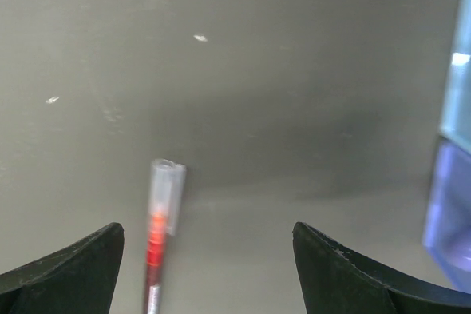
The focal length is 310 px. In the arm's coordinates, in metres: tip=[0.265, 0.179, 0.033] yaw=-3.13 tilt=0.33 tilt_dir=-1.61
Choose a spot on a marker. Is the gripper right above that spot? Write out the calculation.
Marker: pixel (168, 174)
Spot straight below the gripper: (207, 204)
Gap right in the picture ≈ -0.020 m
Gap up in the picture ≈ 0.020 m
Picture right, in the arm's axes = (cos(yaw), sin(yaw)) = (cos(-3.13), sin(-3.13)) = (-1.000, -0.012)
Picture up, in the arm's axes = (-sin(yaw), cos(yaw)) = (0.012, -1.000)
Move = gap right × picture right + gap up × picture up = -0.020 × (-1.000, -0.012) + 0.020 × (0.012, -1.000) = (0.020, -0.020) m
New position = tip + move = (0.265, 0.179) + (0.020, -0.020) = (0.285, 0.159) m
Distance to move = √(0.020² + (-0.020)²) = 0.028 m
Lined up (within 0.02 m)? 0.028 ≥ 0.02, so no
